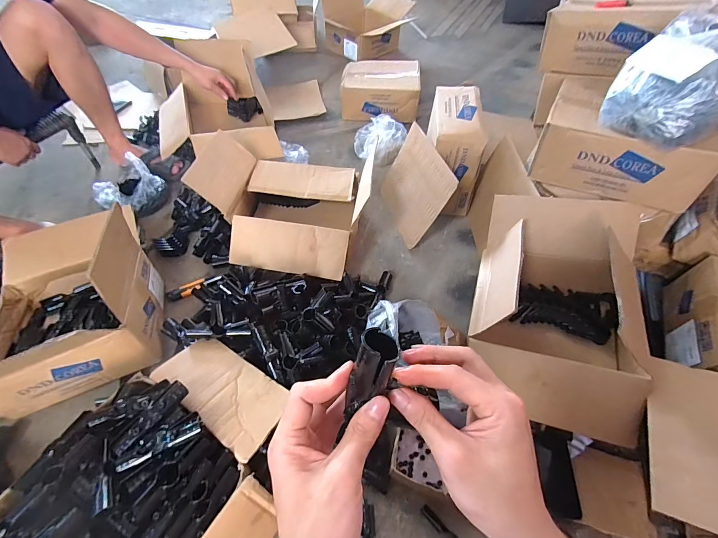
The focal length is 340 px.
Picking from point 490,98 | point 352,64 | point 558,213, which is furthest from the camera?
point 490,98

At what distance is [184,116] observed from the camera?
3.883 feet

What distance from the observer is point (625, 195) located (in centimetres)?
77.7

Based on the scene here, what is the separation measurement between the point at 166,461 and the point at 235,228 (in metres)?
0.539

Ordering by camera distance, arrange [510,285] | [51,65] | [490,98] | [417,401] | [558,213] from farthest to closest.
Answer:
[490,98], [51,65], [558,213], [510,285], [417,401]

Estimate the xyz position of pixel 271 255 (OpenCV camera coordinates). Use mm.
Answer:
(-231, -36, 893)

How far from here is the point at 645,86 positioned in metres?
0.633

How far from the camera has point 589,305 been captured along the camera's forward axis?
83.4 cm

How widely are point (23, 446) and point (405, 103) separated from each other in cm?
158.6

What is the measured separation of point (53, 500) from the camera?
50.8 centimetres

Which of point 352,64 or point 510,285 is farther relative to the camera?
point 352,64

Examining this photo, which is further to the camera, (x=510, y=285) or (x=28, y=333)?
(x=28, y=333)

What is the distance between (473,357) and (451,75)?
82.87 inches

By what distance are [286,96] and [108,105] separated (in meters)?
0.748

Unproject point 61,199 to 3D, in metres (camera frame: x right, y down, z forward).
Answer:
(-1.067, -0.250, 1.218)

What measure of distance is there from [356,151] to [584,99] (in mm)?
710

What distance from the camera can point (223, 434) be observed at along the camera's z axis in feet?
1.969

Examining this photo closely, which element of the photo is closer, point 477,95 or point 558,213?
point 558,213

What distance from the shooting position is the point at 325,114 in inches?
60.31

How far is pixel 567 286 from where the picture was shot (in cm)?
86.1

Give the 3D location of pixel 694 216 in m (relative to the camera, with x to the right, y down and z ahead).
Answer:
(0.774, -0.122, 0.782)

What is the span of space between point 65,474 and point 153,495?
0.139 m

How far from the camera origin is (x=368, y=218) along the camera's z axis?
3.759 ft
